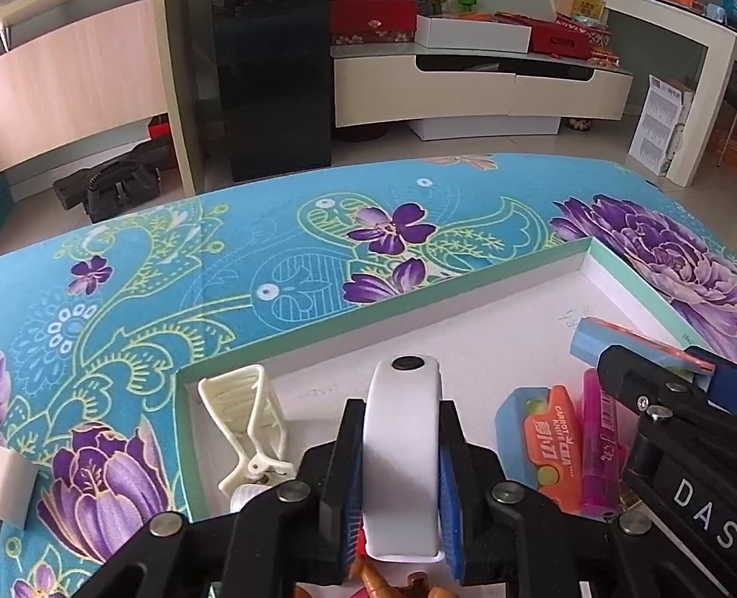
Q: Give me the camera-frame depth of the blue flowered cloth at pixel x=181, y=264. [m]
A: roughly 0.288 m
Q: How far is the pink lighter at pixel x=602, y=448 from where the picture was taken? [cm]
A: roughly 15.8 cm
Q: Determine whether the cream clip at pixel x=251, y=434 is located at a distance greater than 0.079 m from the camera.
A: yes
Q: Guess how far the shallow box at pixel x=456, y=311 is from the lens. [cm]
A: roughly 25.6 cm
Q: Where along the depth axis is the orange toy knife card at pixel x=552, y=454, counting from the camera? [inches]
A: roughly 6.6 in
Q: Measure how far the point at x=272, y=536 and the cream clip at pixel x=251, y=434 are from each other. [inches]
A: roughly 3.7 in
